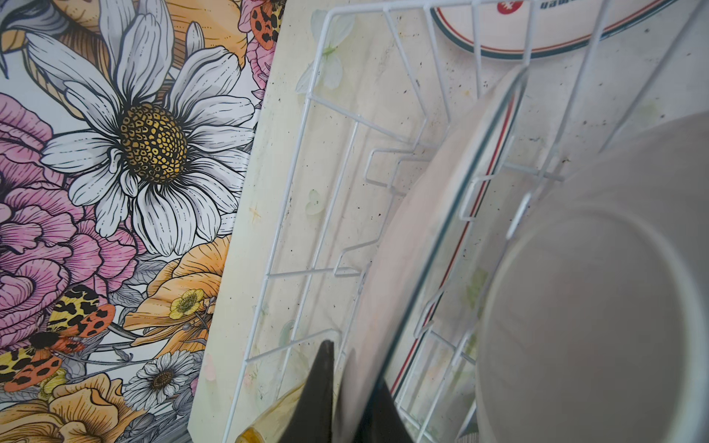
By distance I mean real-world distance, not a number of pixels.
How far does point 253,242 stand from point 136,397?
1.251ft

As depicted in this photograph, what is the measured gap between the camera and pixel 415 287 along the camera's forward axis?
66 mm

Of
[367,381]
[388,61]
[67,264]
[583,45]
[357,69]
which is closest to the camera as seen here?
[367,381]

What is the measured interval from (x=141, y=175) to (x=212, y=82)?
161mm

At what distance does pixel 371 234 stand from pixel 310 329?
6.17 inches

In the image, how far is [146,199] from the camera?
35.3 centimetres

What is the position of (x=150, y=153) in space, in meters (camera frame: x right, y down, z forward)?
(-0.285, -0.089, 0.335)

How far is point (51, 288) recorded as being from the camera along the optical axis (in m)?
0.31

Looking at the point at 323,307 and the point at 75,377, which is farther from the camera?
the point at 75,377

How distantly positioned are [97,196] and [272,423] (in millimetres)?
338

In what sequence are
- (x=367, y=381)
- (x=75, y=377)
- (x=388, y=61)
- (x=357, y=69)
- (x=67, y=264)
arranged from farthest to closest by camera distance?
(x=75, y=377) > (x=67, y=264) > (x=357, y=69) > (x=388, y=61) > (x=367, y=381)

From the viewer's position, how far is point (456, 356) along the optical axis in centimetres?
23.6

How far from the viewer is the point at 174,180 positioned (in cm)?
37.2

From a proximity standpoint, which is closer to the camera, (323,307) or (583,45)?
(583,45)

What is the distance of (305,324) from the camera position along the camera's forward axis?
1.140ft

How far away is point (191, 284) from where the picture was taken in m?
0.46

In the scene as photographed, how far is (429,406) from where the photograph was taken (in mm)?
252

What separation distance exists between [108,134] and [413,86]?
0.37m

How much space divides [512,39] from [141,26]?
15.54 inches

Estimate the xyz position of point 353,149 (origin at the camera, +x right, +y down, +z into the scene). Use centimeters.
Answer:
(-0.2, -8.2, 29.8)

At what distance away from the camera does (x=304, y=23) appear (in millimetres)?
343

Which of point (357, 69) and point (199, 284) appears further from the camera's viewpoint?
point (199, 284)

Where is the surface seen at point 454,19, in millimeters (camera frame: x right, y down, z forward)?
(91, -172, 225)
